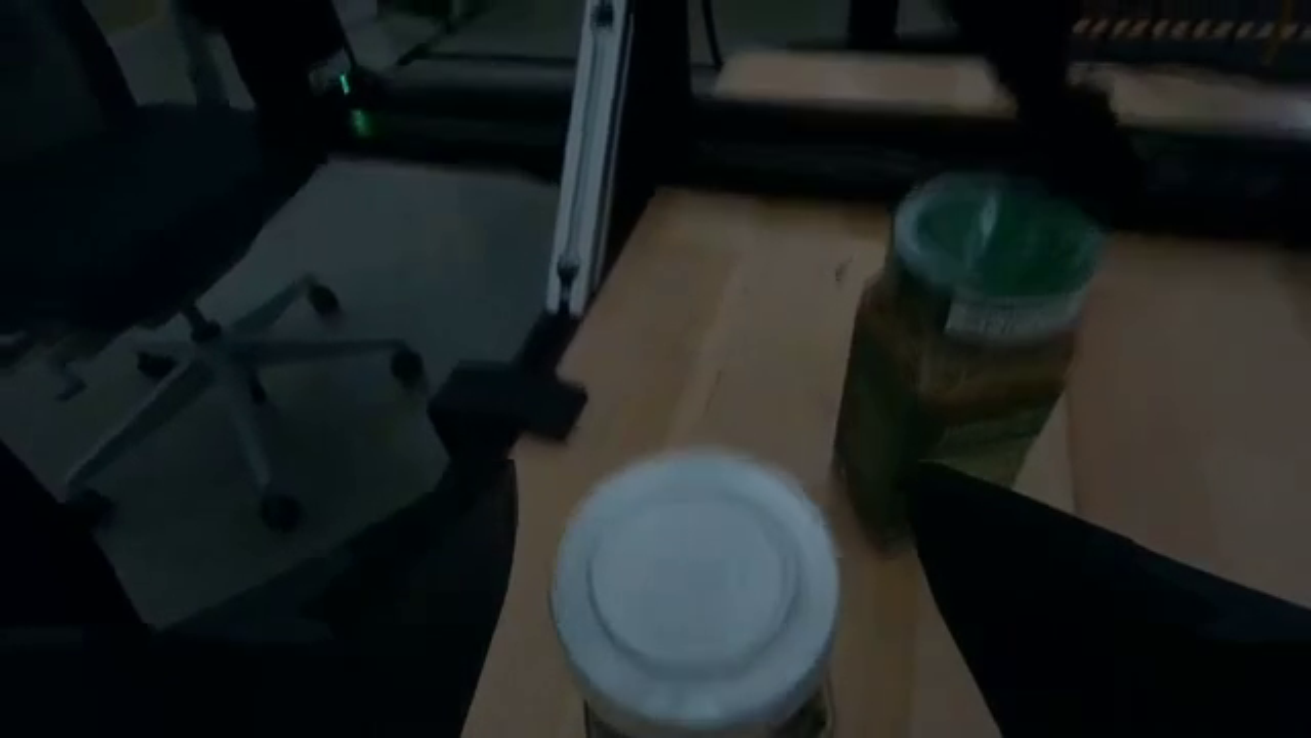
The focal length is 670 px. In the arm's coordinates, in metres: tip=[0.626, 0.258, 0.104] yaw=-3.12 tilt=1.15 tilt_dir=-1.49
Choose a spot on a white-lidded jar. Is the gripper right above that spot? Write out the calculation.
White-lidded jar: at (697, 591)
Going straight down, the gripper lands at: (726, 485)
Gap right in the image ≈ -0.005 m
Gap up in the image ≈ -0.018 m
Image right, in the arm's axes = (cos(yaw), sin(yaw)) = (cos(-3.12), sin(-3.12)) = (-1.000, -0.022)
Image up, in the arm's axes = (-sin(yaw), cos(yaw)) = (0.022, -1.000)
Move = gap right × image right + gap up × image up = -0.005 × (-1.000, -0.022) + (-0.018) × (0.022, -1.000) = (0.005, 0.018) m
Goal = tip + move = (0.626, 0.258) + (0.005, 0.018) = (0.631, 0.276) m
Length of the move = √(0.005² + 0.018²) = 0.019 m
Lined up (within 0.02 m)? 0.019 < 0.02, so yes
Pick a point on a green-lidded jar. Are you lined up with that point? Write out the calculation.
Green-lidded jar: at (963, 337)
Going straight down, the gripper lands at: (726, 485)
Gap right in the image ≈ 0.055 m
Gap up in the image ≈ 0.046 m
Image right, in the arm's axes = (cos(yaw), sin(yaw)) = (cos(-3.12), sin(-3.12)) = (-1.000, -0.022)
Image up, in the arm's axes = (-sin(yaw), cos(yaw)) = (0.022, -1.000)
Move = gap right × image right + gap up × image up = 0.055 × (-1.000, -0.022) + 0.046 × (0.022, -1.000) = (-0.054, -0.047) m
Goal = tip + move = (0.626, 0.258) + (-0.054, -0.047) = (0.572, 0.211) m
Length of the move = √((-0.054)² + (-0.047)²) = 0.072 m
Lined up (within 0.02 m)? 0.072 ≥ 0.02, so no
